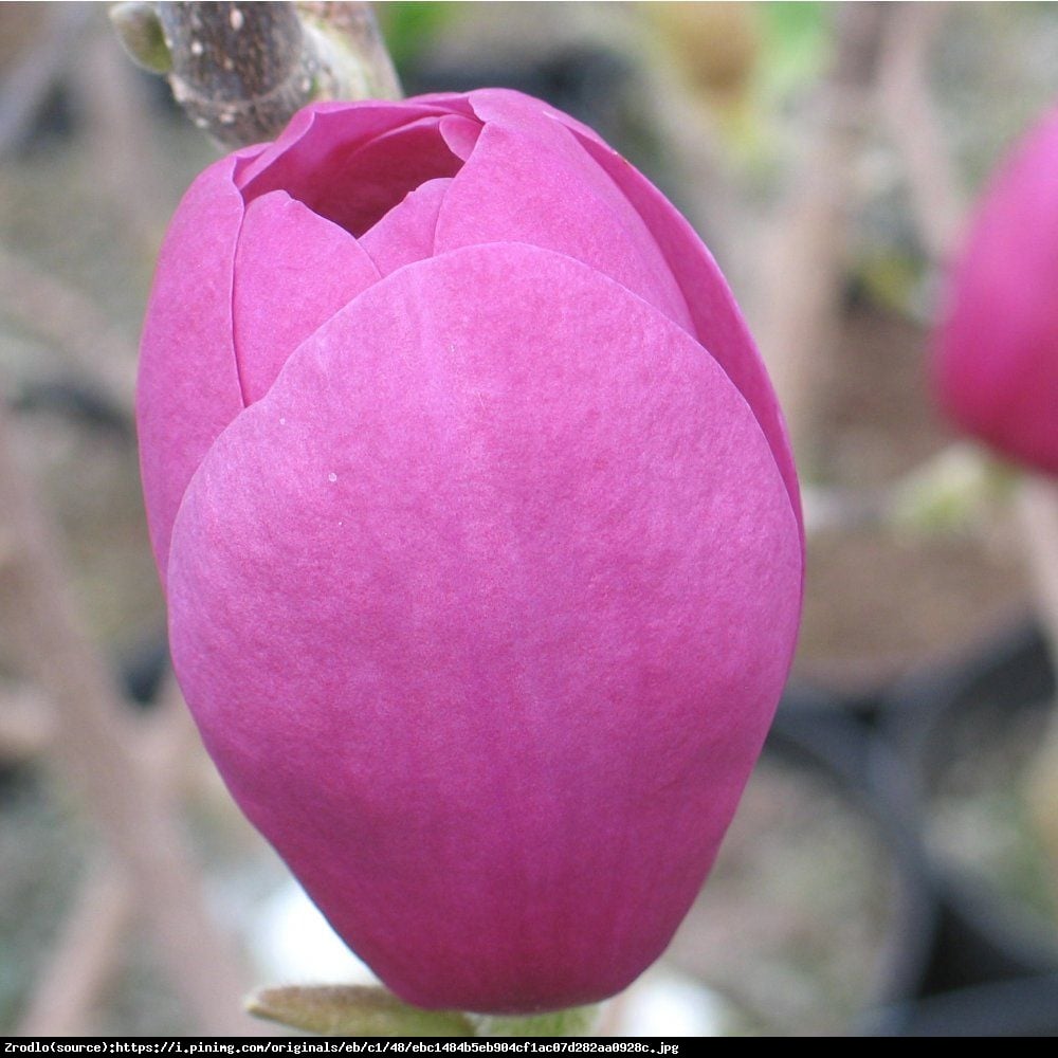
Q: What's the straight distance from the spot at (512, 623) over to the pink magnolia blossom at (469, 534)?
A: 1.0 cm
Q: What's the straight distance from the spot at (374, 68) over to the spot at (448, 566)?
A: 5.9 cm
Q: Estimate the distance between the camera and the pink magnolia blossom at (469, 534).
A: 19.7 cm
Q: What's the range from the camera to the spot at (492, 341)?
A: 19.7 cm
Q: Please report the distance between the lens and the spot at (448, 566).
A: 19.8 cm
